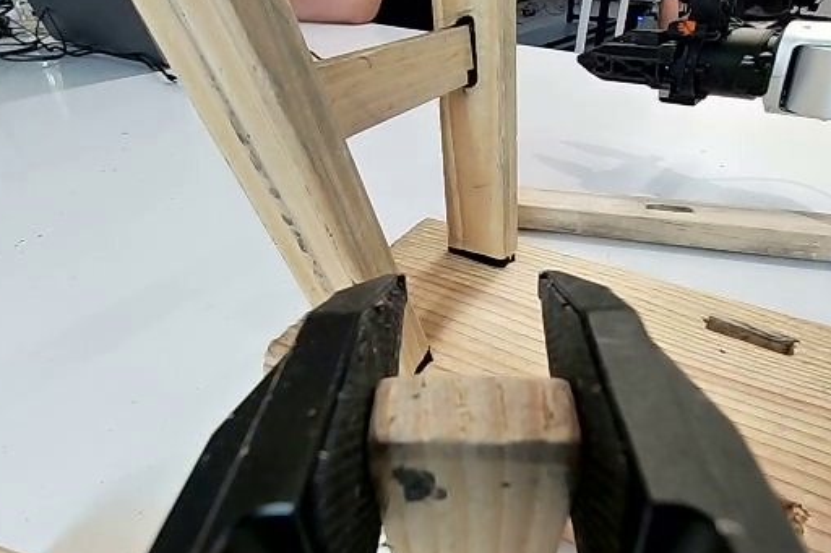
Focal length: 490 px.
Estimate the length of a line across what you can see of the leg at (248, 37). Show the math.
Physical size ≈ 3.2 cm
Endpoints: (181, 75), (292, 14)
Size in the image = √((292 − 181)² + (75 − 14)²) = 127 px
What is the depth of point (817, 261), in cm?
30.4
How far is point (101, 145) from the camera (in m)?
0.417
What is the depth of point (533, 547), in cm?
8.0
